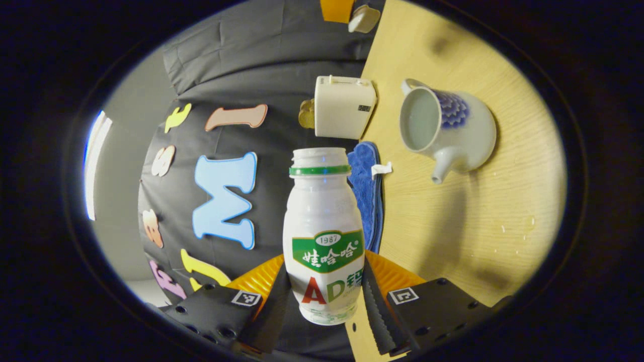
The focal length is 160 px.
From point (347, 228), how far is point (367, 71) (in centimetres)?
57.2

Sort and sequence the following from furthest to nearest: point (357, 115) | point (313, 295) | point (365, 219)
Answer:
point (357, 115), point (365, 219), point (313, 295)

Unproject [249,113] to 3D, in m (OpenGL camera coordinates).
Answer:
(-0.331, 0.359, -0.608)

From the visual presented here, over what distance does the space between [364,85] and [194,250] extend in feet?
3.132

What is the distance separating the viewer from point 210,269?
475 mm

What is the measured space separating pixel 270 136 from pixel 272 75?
41.7 cm

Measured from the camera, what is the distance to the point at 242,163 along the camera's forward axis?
55.6 centimetres

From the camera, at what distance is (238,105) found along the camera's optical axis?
24.81 inches

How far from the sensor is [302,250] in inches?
3.50

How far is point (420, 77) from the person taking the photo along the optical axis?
160 mm

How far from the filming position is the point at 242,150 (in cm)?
57.1

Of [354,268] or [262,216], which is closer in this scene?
[354,268]

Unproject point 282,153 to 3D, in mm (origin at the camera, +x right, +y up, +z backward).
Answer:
(-147, 127, -563)

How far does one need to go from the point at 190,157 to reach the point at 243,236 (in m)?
0.516

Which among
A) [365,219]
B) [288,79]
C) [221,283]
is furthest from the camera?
[288,79]

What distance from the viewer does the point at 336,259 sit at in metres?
0.088

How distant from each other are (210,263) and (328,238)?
0.719 m

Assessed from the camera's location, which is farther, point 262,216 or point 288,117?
point 288,117

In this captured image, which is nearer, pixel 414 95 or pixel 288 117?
pixel 414 95

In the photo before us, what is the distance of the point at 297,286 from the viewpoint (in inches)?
3.81

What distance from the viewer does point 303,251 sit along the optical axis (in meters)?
0.089

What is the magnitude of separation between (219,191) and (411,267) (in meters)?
0.659

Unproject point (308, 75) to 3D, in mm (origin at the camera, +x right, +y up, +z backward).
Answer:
(-69, 599, -615)
